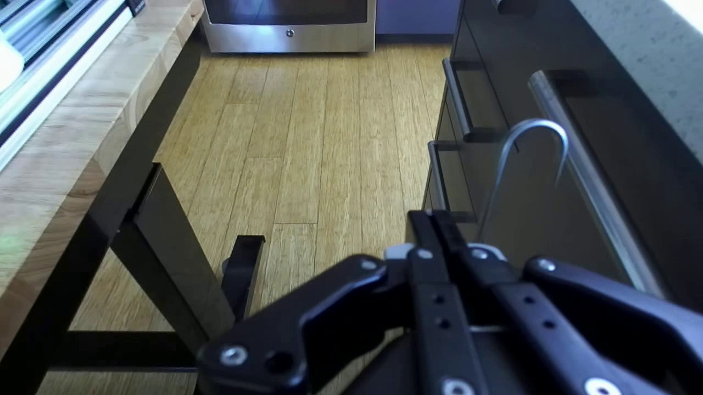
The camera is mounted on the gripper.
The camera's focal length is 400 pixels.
**Question:** Estimate the camera's range to the wooden bench located at x=118, y=110. Answer in a sentence.
**Answer:** The wooden bench located at x=118, y=110 is at a depth of 40.4 cm.

**Question:** Which one is closer up, the silver bar handle located at x=595, y=181 or the spot at pixel x=277, y=231? Answer in a sentence.
**Answer:** In this photo, of the silver bar handle located at x=595, y=181 and the spot at pixel x=277, y=231, the one closer to the camera is the silver bar handle located at x=595, y=181.

**Question:** Who is nearer to the camera, the spot at pixel x=586, y=107 or the spot at pixel x=232, y=216? Answer in a sentence.
**Answer:** Depth-wise, of the spot at pixel x=586, y=107 and the spot at pixel x=232, y=216, the nearer is the spot at pixel x=586, y=107.

**Question:** Any idea how far the wooden bench located at x=118, y=110 is from the silver bar handle located at x=595, y=181? Answer in a sentence.
**Answer:** As the crow flies, the wooden bench located at x=118, y=110 to the silver bar handle located at x=595, y=181 is 41.9 cm.

**Question:** Which lies at a shorter distance from the camera: the spot at pixel x=66, y=244 or the spot at pixel x=611, y=304? Answer in a sentence.
**Answer:** From the camera's viewpoint, the closer of the spot at pixel x=66, y=244 and the spot at pixel x=611, y=304 is the spot at pixel x=611, y=304.

